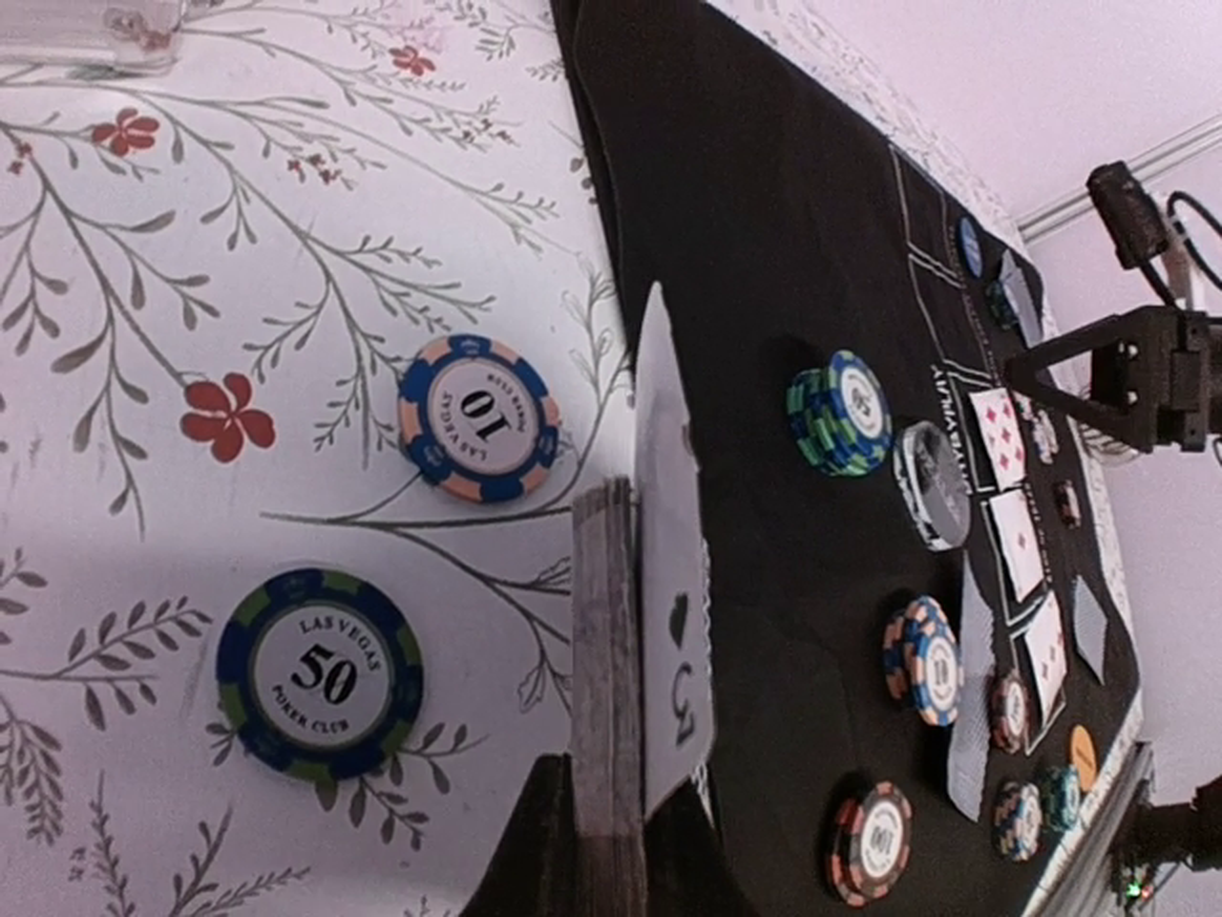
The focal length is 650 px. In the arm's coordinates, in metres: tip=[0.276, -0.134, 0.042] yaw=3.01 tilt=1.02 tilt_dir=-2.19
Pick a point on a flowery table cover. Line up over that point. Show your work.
Flowery table cover: pixel (239, 234)
Where the gripper would land: (494, 762)
Error right in the picture ≈ -0.072 m
Error up in the picture ≈ 0.103 m
Picture right, in the arm's axes = (cos(yaw), sin(yaw)) = (cos(3.01), sin(3.01)) = (-0.991, 0.131)
Picture up, in the arm's axes = (-sin(yaw), cos(yaw)) = (-0.131, -0.991)
Move = error right × picture right + error up × picture up = -0.072 × (-0.991, 0.131) + 0.103 × (-0.131, -0.991) = (0.058, -0.112) m
New position = tip + move = (0.276, -0.134) + (0.058, -0.112) = (0.334, -0.246) m
Length of the move = √(0.058² + (-0.112)²) = 0.126 m
Lined up before the move (within 0.02 m)? 0.126 ≥ 0.02, so no
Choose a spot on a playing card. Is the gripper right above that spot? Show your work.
Playing card: pixel (995, 411)
Where the gripper would land: (494, 762)
Error right in the picture ≈ 0.337 m
Error up in the picture ≈ 0.179 m
Picture right, in the arm's axes = (cos(yaw), sin(yaw)) = (cos(3.01), sin(3.01)) = (-0.991, 0.131)
Picture up, in the arm's axes = (-sin(yaw), cos(yaw)) = (-0.131, -0.991)
Move = error right × picture right + error up × picture up = 0.337 × (-0.991, 0.131) + 0.179 × (-0.131, -0.991) = (-0.357, -0.133) m
New position = tip + move = (0.276, -0.134) + (-0.357, -0.133) = (-0.081, -0.267) m
Length of the move = √((-0.357)² + (-0.133)²) = 0.381 m
Lined up (within 0.02 m)? 0.381 ≥ 0.02, so no
